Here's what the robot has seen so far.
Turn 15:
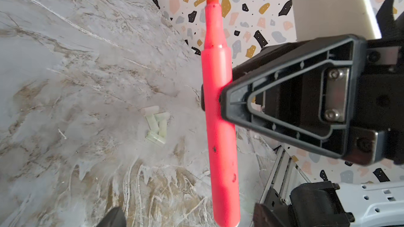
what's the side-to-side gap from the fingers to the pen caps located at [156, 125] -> 2.5 inches to the left
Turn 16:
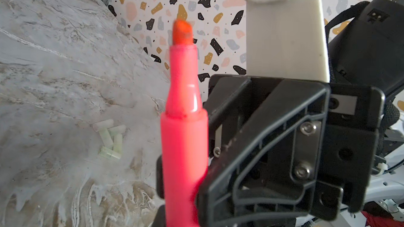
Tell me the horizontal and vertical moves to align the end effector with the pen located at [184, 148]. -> 0.1 inches to the left, 1.9 inches up
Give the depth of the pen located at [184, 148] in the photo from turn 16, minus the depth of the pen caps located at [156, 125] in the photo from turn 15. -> -12.6 inches
